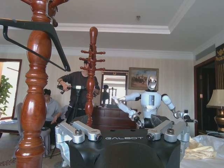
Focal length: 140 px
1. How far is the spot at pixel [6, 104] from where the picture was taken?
4.10 meters or so.
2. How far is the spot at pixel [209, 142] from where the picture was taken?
1.48 meters or so.
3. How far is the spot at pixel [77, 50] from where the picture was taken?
3.97 meters or so.
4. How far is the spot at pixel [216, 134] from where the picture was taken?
2.17 meters or so.
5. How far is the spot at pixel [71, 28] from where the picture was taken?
2.96 meters or so.
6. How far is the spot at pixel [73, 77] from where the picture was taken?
2.34 meters or so.
